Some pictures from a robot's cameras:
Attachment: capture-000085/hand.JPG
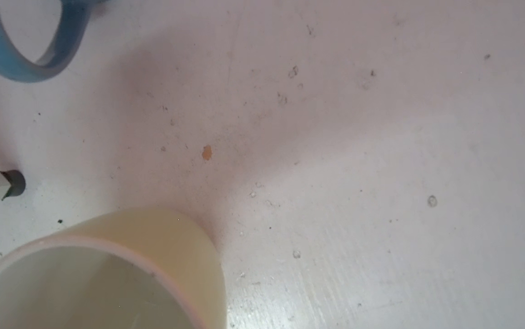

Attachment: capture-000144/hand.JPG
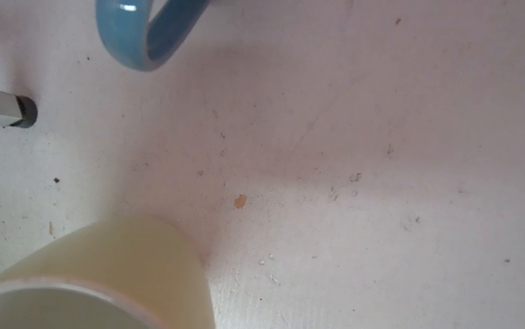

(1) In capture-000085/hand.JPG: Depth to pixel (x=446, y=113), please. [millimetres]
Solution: 186 mm.
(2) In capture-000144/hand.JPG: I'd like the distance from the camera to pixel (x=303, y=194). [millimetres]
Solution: 174 mm.
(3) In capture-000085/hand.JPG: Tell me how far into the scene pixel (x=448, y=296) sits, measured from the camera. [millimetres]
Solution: 190 mm.
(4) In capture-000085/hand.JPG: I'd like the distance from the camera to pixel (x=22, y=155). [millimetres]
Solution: 170 mm.
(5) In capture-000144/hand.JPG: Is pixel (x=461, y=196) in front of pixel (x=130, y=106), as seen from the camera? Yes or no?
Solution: No.
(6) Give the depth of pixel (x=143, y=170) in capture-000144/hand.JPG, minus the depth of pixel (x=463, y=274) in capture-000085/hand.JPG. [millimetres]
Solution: -30 mm.
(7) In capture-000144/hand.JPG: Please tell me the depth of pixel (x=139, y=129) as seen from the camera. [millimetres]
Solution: 157 mm.
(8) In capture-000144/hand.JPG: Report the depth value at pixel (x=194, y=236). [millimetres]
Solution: 167 mm.
